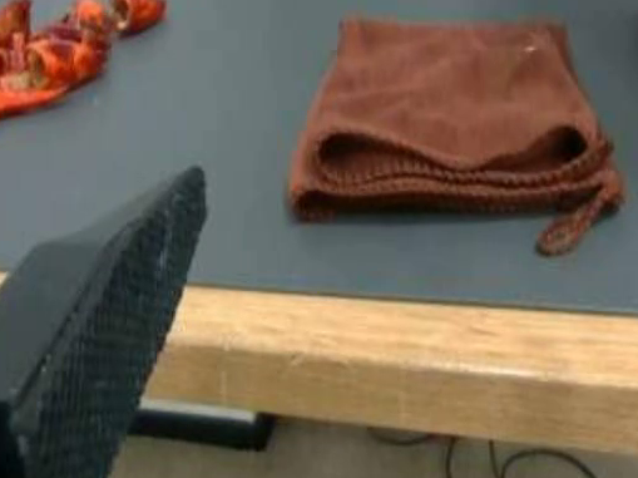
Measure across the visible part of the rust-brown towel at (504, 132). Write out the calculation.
Real size ≈ 14.0 cm
Opposite edges: (312, 105), (612, 148)
Size in the image = √((612 − 312)² + (148 − 105)²) = 303 px
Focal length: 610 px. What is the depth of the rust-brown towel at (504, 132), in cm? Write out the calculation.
Distance = focal length × real size / size in the image = 610 × 14.0 / 303 = 28.2 cm
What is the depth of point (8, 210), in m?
0.265
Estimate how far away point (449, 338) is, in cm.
18.9
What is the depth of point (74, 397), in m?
0.079
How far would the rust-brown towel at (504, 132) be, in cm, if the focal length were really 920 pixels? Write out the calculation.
Distance = focal length × real size / size in the image = 920 × 14.0 / 303 = 42.5 cm
